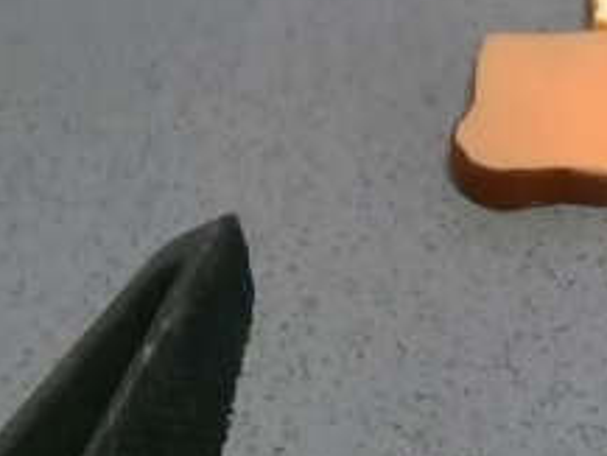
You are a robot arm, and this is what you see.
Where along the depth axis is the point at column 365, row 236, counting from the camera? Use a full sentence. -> The z-distance from the camera to the point at column 365, row 236 is 0.382 m.
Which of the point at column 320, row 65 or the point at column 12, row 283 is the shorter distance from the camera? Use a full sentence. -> Of the point at column 320, row 65 and the point at column 12, row 283, the camera is closer to the point at column 12, row 283.
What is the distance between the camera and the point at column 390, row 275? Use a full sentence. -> Relative to the camera, the point at column 390, row 275 sits at a depth of 0.362 m.
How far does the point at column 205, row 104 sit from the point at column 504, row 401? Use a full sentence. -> The Euclidean distance from the point at column 504, row 401 to the point at column 205, row 104 measures 0.238 m.
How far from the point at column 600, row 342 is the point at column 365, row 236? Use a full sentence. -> The 3D distance between the point at column 365, row 236 and the point at column 600, row 342 comes to 0.112 m.
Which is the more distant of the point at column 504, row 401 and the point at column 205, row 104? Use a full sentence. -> For the point at column 504, row 401 versus the point at column 205, row 104, the deeper object is the point at column 205, row 104.
